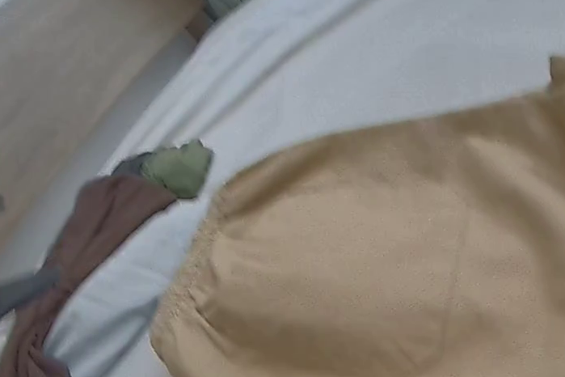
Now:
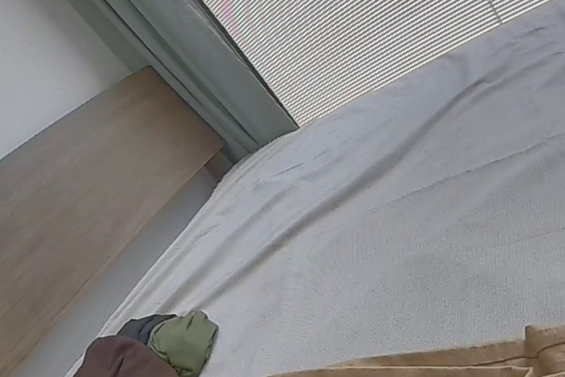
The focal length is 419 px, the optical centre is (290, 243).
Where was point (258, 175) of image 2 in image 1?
[244, 26]
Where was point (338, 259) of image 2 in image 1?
[338, 67]
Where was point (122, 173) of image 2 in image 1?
[100, 34]
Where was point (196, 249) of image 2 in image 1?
[184, 98]
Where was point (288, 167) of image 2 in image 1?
[276, 10]
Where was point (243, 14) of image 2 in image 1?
out of view
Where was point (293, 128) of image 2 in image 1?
out of view
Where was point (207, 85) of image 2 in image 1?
out of view
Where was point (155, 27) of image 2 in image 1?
out of view
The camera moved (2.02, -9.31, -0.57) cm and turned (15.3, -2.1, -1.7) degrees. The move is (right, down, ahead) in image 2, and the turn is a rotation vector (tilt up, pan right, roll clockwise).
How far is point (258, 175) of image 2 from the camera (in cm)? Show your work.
Same point in image 1: (244, 26)
Lens distortion: too large to triangulate
Estimated depth ≈ 113.2 cm
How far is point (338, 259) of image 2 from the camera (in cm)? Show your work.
Same point in image 1: (338, 67)
Lens distortion: too large to triangulate
Estimated depth ≈ 51.5 cm
